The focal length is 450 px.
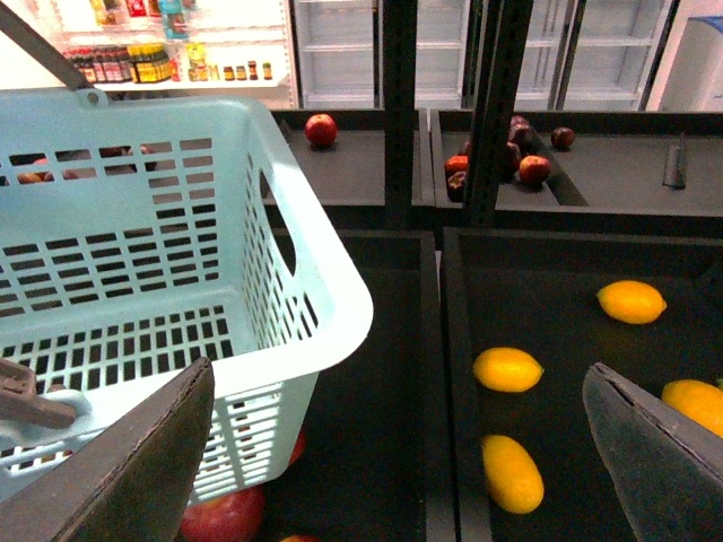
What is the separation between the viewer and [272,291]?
1.136ft

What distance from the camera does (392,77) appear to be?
0.717 metres

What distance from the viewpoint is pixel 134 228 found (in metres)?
0.394

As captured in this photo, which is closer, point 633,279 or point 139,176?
point 139,176

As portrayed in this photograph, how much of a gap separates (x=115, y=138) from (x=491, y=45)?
568 millimetres

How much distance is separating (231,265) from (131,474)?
1.316 feet

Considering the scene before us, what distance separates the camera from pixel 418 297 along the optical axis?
0.775 m

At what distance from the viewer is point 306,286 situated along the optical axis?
0.254m

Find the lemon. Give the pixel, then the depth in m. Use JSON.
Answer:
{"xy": [507, 369], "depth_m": 0.578}

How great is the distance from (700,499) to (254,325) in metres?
0.399

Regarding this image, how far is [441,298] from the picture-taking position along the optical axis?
748mm

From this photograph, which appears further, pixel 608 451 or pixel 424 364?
pixel 424 364

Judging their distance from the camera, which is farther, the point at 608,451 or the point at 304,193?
the point at 304,193

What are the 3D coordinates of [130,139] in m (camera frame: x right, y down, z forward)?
(-0.184, -0.109, 0.354)

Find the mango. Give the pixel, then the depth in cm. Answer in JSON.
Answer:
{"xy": [512, 472], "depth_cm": 46.1}

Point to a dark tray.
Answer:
(564,283)

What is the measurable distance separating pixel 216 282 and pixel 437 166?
2.696ft

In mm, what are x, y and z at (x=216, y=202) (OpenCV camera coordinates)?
(-133, -67, 409)

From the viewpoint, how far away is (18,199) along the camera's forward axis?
1.154ft

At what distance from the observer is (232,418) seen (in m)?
0.237
